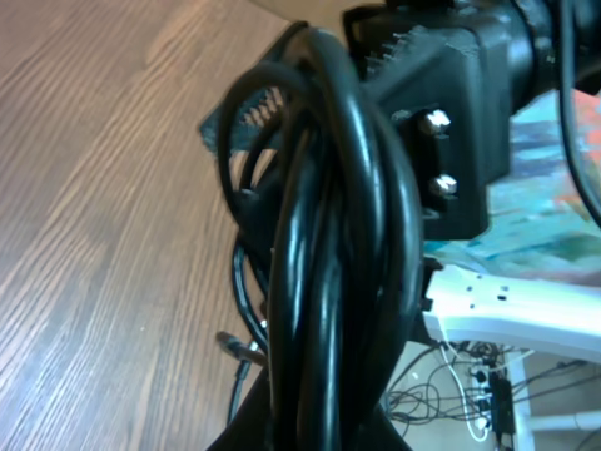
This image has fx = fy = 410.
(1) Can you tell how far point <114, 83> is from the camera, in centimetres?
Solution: From the lens, point <114, 83> is about 57.5 cm away.
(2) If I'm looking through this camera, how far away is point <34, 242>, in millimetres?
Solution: Point <34, 242> has a depth from the camera of 448 mm.
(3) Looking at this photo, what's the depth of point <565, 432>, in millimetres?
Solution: The distance from the camera to point <565, 432> is 1437 mm.
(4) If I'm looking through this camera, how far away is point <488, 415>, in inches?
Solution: Point <488, 415> is at a depth of 59.1 in.
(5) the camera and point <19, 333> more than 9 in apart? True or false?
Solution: true
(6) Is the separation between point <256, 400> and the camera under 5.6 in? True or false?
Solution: true
